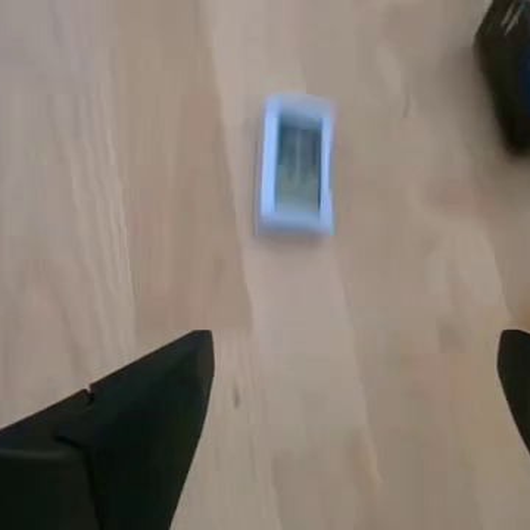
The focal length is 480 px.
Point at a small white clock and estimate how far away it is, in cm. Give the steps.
Location: (295, 192)
Edge pixels: (261, 164), (330, 164)
Size in the image = 330 − 261 = 69 px
True size ≈ 3.3 cm
Distance = focal length × true size ÷ size in the image = 480 × 3.3 ÷ 69 = 23.0 cm
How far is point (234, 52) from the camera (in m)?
0.240
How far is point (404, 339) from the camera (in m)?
0.234
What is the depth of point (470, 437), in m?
0.234
